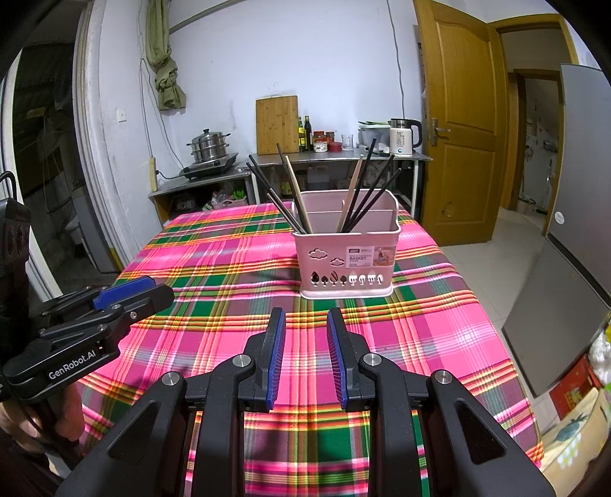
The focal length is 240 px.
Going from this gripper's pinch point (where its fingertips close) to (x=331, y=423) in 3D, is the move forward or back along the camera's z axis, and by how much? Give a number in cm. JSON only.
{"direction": "forward", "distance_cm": 6.9}

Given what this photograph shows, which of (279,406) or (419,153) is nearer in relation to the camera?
(279,406)

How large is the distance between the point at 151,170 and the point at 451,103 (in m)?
2.07

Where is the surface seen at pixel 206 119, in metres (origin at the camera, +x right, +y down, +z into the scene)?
(-0.765, -1.074, 1.498)

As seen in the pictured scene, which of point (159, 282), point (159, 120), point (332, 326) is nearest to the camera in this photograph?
point (332, 326)

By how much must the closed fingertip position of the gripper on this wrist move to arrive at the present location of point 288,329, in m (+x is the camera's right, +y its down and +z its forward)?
(-0.024, 0.063, 0.185)

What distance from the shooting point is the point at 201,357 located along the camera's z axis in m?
0.28

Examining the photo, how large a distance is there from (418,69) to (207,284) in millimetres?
2030

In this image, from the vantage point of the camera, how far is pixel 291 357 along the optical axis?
276mm

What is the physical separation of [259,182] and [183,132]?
882 millimetres

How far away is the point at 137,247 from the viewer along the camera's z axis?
125.5 centimetres

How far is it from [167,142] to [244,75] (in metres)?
0.78

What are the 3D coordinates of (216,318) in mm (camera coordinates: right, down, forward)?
(-138, 96, 343)

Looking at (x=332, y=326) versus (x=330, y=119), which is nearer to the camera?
(x=332, y=326)

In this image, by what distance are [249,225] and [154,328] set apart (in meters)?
0.37

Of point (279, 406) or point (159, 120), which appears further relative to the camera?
point (159, 120)

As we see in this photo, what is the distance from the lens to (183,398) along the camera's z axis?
61 mm

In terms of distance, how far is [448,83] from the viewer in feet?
3.29

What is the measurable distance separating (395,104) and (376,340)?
182.1 centimetres

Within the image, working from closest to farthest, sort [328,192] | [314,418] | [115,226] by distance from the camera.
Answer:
[314,418]
[328,192]
[115,226]

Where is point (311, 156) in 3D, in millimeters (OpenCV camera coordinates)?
(42, -639, 1396)

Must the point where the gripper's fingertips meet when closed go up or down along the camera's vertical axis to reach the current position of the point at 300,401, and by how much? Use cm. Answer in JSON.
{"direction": "down", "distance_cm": 12.2}

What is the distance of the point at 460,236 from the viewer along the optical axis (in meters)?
1.63

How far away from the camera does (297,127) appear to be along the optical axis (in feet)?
4.91

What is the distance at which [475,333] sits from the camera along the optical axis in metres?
0.26

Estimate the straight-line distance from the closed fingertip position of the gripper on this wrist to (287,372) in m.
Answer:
0.17

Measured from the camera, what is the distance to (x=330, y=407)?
0.21 m
